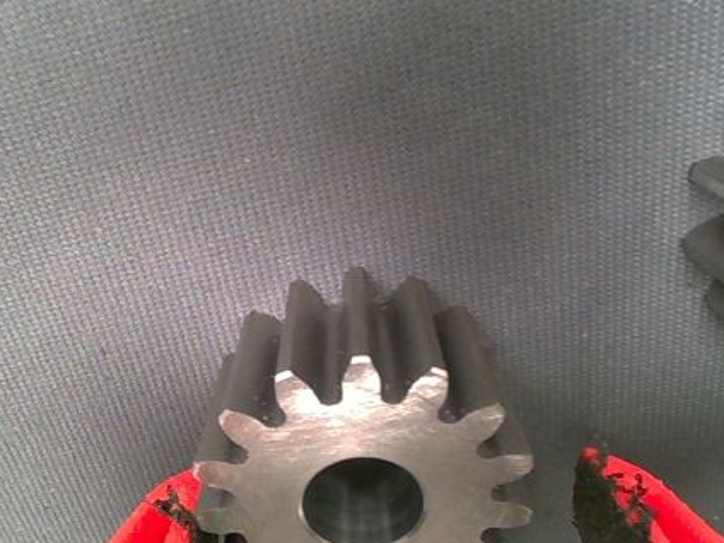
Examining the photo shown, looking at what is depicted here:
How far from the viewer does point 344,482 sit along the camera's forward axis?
0.280 ft

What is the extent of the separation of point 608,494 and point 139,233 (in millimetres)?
70

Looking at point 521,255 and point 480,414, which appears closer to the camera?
point 480,414

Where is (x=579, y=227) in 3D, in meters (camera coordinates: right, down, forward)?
(0.030, -0.006, 0.091)

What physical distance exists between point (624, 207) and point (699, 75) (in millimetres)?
18

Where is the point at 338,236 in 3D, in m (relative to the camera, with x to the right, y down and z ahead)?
(-0.003, -0.005, 0.091)

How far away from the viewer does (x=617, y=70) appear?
8.2cm

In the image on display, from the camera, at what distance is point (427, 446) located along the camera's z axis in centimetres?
7.3

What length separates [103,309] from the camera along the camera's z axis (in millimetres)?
95

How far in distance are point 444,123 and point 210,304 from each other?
0.042 meters

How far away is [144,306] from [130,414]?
0.066ft

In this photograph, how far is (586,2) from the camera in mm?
78

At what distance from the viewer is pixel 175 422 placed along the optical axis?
0.340ft

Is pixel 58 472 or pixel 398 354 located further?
pixel 58 472

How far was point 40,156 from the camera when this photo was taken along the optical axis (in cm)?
8.4

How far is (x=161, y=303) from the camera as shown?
0.094 meters

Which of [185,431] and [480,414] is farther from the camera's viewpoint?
[185,431]

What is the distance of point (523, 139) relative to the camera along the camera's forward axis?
0.085m

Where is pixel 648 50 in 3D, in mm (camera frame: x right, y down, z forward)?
(34, -27, 81)

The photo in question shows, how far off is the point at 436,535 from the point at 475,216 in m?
0.042
